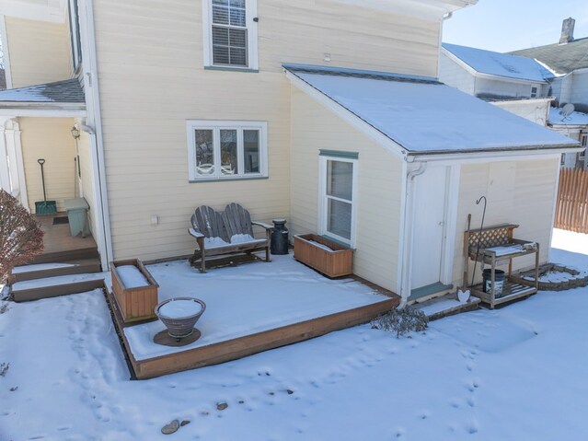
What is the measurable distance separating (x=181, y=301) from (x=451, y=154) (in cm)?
404

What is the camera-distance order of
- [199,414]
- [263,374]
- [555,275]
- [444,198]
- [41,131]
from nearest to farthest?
[199,414] → [263,374] → [444,198] → [555,275] → [41,131]

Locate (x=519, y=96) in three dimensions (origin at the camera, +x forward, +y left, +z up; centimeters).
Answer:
(2182, -1160, 639)

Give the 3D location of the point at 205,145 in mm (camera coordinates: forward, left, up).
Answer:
(7986, 1663, 1403)

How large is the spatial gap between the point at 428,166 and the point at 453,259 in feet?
5.48

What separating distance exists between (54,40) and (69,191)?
3894 millimetres

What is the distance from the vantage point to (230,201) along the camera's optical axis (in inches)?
329

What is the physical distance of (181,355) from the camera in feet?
15.2

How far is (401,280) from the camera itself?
6.14 meters

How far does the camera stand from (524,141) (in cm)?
702

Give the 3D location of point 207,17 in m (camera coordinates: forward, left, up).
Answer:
(7.66, 1.56, 3.67)

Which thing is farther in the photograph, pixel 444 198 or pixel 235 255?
pixel 235 255

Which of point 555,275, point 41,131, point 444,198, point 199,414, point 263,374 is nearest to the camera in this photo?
point 199,414

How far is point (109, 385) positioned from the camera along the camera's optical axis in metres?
4.38

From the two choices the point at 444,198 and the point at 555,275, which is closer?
the point at 444,198

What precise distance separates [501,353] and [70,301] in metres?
6.11

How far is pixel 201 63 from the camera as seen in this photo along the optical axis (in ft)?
25.3

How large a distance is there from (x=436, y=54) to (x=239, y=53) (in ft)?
17.9

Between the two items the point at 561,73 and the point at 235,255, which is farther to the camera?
the point at 561,73

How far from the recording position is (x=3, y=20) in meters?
10.3

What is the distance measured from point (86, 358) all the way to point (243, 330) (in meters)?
1.81

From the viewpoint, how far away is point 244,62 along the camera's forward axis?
818cm

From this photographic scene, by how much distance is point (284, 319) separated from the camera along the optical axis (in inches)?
214
